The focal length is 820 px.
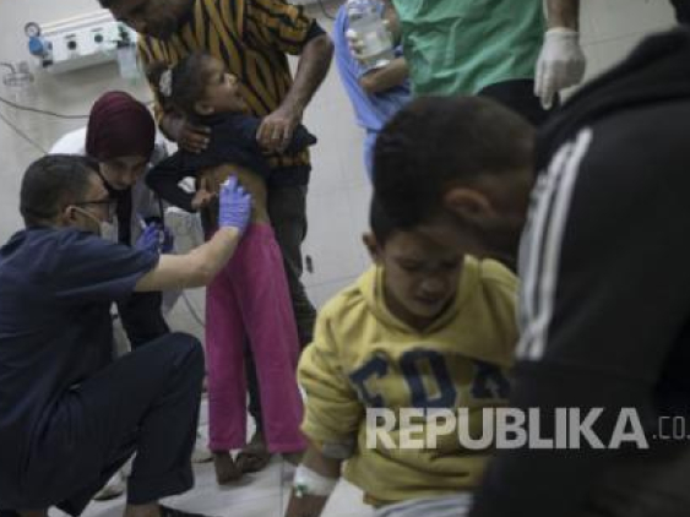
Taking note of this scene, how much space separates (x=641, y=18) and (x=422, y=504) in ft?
8.96

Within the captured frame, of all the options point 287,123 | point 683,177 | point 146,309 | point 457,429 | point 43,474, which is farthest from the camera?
point 146,309

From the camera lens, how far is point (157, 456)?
6.01 ft

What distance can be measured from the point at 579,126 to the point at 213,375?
1521 millimetres

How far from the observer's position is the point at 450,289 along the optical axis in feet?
3.77

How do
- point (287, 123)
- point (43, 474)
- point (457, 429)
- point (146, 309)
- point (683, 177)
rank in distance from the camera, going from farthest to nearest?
point (146, 309)
point (287, 123)
point (43, 474)
point (457, 429)
point (683, 177)

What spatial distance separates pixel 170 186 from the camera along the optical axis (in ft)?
7.19

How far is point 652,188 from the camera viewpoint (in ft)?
2.33

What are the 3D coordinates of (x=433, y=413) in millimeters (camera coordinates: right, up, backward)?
(125, -221, -1171)

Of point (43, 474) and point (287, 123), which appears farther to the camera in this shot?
point (287, 123)

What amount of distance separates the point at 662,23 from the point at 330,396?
270cm

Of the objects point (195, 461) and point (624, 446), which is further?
point (195, 461)

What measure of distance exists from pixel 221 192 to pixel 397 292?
0.96m

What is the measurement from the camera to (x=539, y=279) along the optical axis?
29.5 inches

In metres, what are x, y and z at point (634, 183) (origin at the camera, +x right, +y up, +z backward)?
(0.25, 0.06, -0.71)

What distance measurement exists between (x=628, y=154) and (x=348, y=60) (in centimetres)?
161

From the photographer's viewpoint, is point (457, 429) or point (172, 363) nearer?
point (457, 429)

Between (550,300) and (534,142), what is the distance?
7.6 inches

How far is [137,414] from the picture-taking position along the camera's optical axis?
1.84 meters

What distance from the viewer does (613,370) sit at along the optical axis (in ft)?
2.36

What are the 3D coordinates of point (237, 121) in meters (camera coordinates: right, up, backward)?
(-0.27, 0.35, -2.06)

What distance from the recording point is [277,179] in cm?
216

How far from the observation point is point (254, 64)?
2194 millimetres
